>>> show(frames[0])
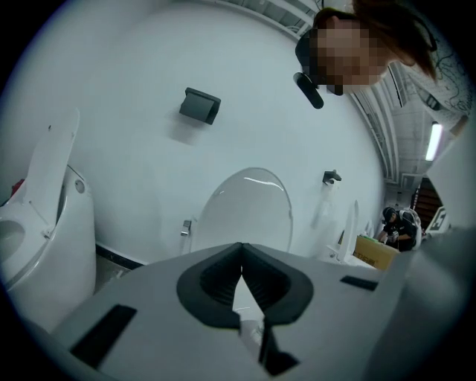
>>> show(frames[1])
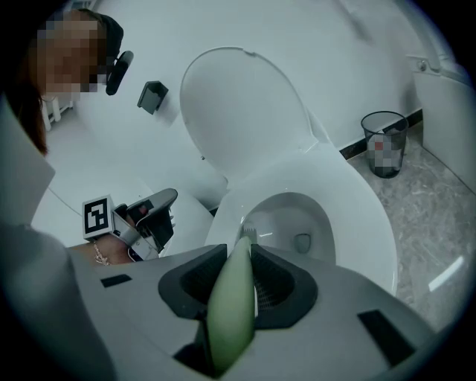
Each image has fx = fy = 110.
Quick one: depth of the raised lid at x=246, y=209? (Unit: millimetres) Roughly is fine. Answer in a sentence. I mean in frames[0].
The distance between the lens and the raised lid at x=246, y=209 is 344 millimeters.
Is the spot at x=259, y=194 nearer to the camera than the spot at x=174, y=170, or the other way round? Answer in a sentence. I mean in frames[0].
Of the spot at x=174, y=170 and the spot at x=259, y=194, the one in front from the camera's view is the spot at x=259, y=194.
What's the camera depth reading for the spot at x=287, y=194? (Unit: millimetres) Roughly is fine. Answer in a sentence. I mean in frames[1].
The camera depth at the spot at x=287, y=194 is 260 millimeters.
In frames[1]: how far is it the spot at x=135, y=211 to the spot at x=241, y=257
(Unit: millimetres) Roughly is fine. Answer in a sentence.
Measured point to point, the spot at x=135, y=211 and the spot at x=241, y=257 are 194 millimeters apart.
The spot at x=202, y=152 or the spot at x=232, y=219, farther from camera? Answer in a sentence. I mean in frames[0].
Ranking the spot at x=202, y=152 and the spot at x=232, y=219 by depth, the farther comes out as the spot at x=202, y=152.
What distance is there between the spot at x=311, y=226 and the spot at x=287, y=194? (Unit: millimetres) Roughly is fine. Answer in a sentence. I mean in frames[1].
From the spot at x=311, y=226 to the spot at x=287, y=194 it is 187 millimeters.
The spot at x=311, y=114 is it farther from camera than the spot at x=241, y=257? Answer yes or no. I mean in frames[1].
yes
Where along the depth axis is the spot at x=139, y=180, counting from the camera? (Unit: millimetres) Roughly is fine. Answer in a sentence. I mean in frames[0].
From where the picture was taken, the spot at x=139, y=180 is about 458 millimeters away.
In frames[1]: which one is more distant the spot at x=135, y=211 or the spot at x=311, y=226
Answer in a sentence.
From the camera's viewpoint, the farther of the spot at x=135, y=211 and the spot at x=311, y=226 is the spot at x=311, y=226.
